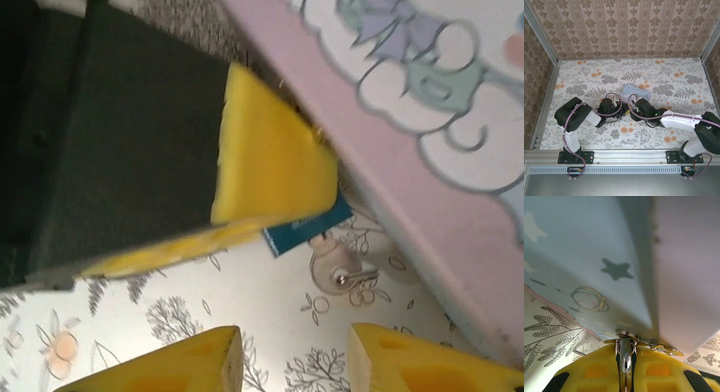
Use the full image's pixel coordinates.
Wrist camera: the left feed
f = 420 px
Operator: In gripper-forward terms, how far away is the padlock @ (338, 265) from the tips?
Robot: 2.1 inches.
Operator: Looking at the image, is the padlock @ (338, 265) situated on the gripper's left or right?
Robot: Right.
